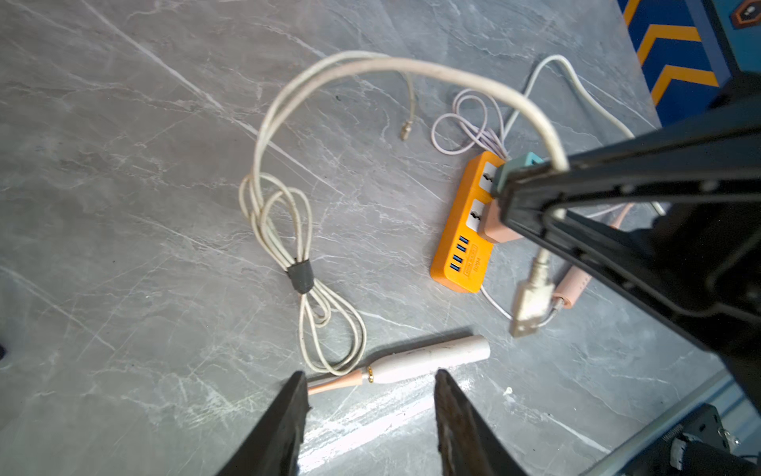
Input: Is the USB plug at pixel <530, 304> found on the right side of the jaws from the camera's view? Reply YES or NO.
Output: YES
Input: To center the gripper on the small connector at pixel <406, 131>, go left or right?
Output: right
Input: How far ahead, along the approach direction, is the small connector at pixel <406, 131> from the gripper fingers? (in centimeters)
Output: 28.7 centimeters
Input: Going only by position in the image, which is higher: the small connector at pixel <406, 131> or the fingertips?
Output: the small connector at pixel <406, 131>
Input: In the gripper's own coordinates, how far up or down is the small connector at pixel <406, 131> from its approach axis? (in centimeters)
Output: 4.5 centimeters up
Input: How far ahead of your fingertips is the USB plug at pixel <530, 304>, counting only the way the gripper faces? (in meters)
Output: 0.028 meters
